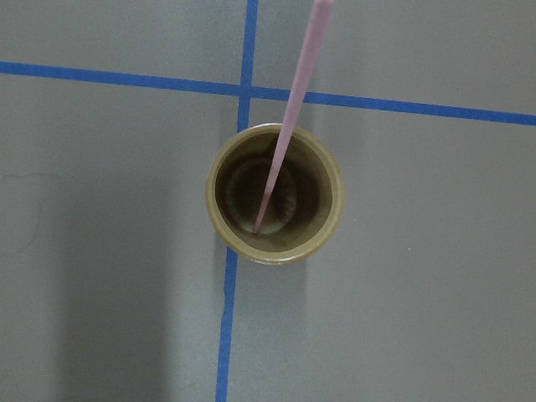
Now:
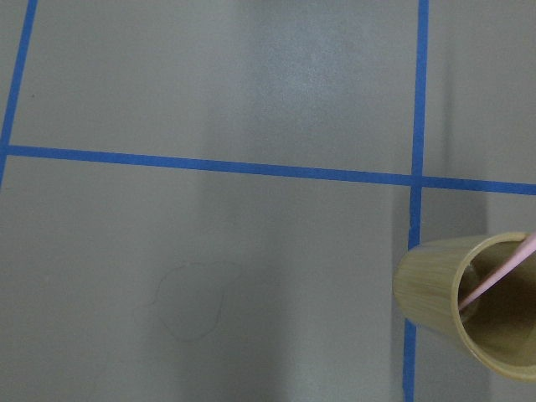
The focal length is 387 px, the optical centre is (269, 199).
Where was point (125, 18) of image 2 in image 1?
out of view
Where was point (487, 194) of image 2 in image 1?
[314, 107]
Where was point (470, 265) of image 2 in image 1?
[289, 175]
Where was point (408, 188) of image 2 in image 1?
[236, 98]
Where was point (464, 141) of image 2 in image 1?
[294, 51]
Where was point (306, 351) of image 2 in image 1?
[130, 261]
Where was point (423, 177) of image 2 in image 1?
[252, 88]
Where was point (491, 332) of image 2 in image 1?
[289, 233]
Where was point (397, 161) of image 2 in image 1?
[227, 69]
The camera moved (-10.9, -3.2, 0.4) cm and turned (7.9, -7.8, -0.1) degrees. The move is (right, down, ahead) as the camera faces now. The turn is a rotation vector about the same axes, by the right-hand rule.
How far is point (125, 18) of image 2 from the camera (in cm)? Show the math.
In image 1: out of view, so can't triangulate
Depth ~ 39.4 cm
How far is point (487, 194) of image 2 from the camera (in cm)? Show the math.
In image 1: (314, 107)
Lens distortion: small
Corrected for the turn = (314, 107) rotated by (-7.9, 7.8, 0.1) degrees = (367, 161)
Parallax in x = 367 - 487 = -120 px
Pixels from centre = 367 - 269 = 98 px
Depth = (focal length * move right - pixels from centre * move ahead) / parallax = (387 * (-10.9) - 98 * 0.4) / (-120) = (-4218.3 - 39.2) / (-120) = -4257.5 / (-120) = 35.5 cm
